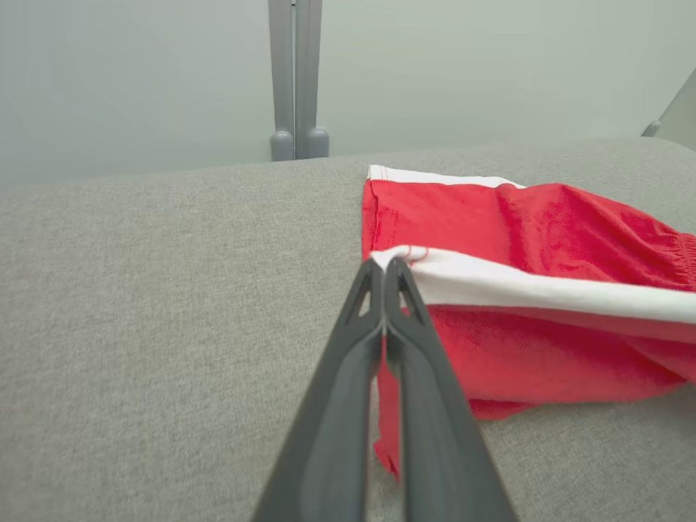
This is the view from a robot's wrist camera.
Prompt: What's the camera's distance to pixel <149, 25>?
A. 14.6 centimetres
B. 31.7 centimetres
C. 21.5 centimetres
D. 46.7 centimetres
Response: D. 46.7 centimetres

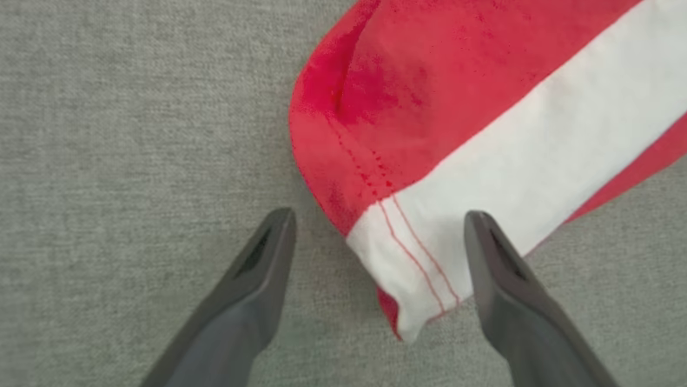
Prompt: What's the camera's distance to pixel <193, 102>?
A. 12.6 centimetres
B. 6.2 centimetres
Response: A. 12.6 centimetres

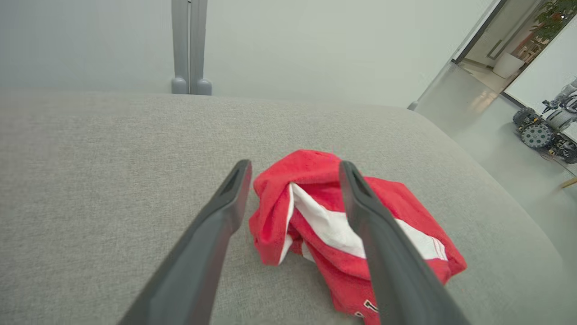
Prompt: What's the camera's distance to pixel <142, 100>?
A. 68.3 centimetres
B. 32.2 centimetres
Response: B. 32.2 centimetres

